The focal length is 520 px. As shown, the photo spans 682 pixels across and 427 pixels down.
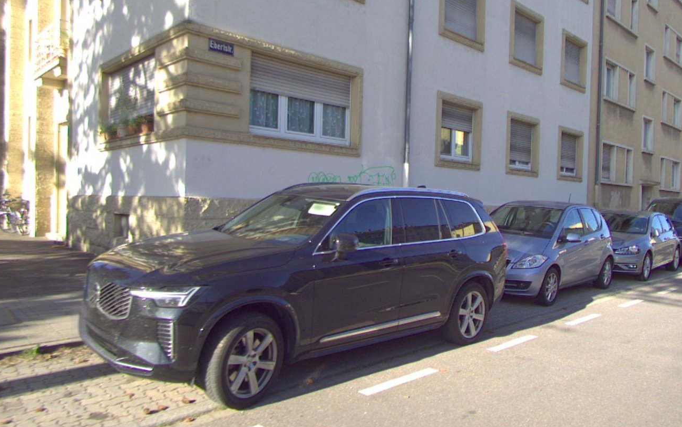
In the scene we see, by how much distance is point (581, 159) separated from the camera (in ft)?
62.4

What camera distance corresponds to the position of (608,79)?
2094 cm

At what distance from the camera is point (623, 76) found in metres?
21.5

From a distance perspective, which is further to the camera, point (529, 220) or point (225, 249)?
point (529, 220)

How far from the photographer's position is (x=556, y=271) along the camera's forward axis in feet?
27.5

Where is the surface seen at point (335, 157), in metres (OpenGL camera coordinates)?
(-0.12, 1.09, -10.64)

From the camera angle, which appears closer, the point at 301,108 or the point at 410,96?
the point at 301,108

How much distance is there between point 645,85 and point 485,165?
44.5 feet

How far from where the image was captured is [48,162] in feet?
50.2

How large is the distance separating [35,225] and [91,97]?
561 centimetres

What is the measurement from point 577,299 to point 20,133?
18.1 m

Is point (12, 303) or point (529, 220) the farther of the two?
point (529, 220)

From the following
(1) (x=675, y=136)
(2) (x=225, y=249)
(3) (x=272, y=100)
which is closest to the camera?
(2) (x=225, y=249)

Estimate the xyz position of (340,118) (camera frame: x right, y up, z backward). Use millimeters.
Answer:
(-13, 1930, -11050)

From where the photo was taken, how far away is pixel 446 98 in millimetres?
13402

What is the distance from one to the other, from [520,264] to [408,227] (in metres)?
3.70

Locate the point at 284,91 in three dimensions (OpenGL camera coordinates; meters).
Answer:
(-1.08, 2.22, -9.90)

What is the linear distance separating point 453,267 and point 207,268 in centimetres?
297

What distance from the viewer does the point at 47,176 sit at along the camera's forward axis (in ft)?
50.2

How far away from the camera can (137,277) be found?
381cm

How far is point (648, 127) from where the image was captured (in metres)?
24.4

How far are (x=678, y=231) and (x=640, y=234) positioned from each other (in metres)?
2.38

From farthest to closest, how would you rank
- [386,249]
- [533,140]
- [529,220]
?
1. [533,140]
2. [529,220]
3. [386,249]
